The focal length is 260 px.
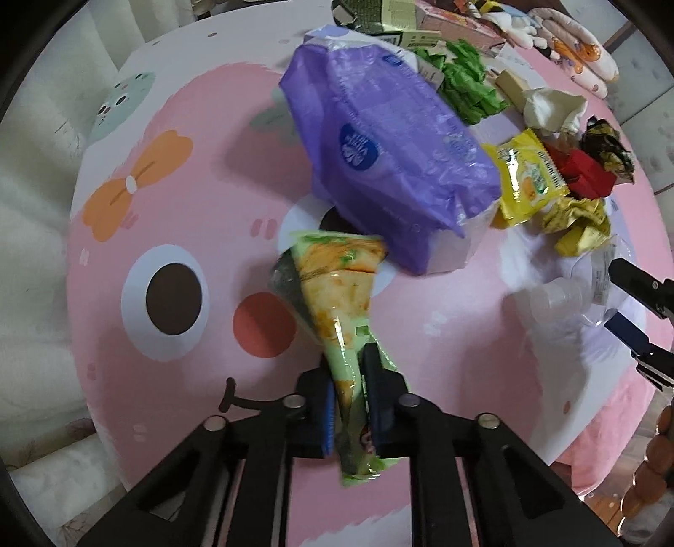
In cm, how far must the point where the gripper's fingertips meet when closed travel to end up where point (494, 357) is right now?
8.8

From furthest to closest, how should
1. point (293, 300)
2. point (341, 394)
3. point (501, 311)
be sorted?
point (501, 311) → point (293, 300) → point (341, 394)

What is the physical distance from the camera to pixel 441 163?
11.1 centimetres

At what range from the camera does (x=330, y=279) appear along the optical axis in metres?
0.099

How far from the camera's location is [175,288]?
0.385 feet

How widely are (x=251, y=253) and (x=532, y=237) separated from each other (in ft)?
0.597

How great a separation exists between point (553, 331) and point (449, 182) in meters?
0.129

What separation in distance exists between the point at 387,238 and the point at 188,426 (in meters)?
0.146

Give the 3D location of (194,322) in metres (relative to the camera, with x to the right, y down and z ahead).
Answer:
(-0.075, 0.018, 0.116)

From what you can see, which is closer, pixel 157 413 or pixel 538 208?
pixel 157 413

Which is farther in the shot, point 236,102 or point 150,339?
point 236,102

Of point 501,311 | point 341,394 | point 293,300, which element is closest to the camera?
point 341,394

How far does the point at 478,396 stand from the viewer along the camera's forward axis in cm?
12.7

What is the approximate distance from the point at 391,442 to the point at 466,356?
8.4 centimetres

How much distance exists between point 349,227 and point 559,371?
18.2cm

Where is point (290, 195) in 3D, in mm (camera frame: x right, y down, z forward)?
(-29, -49, 132)

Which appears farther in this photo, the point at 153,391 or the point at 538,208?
the point at 538,208

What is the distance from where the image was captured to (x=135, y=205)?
0.395ft

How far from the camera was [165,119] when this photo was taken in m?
0.132

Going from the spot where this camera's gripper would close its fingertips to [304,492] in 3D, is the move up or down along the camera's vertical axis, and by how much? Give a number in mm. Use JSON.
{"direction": "down", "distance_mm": 76}

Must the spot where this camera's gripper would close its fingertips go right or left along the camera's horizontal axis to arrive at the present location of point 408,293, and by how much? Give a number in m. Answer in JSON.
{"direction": "right", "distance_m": 0.033}

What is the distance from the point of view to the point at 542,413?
13.0cm

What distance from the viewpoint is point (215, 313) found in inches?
4.66

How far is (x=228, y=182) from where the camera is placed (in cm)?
12.9

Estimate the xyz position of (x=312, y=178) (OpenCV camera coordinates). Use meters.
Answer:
(-0.017, -0.059, 0.133)

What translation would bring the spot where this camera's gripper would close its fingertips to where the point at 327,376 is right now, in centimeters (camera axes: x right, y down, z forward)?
(-0.6, -0.2, -4.0)
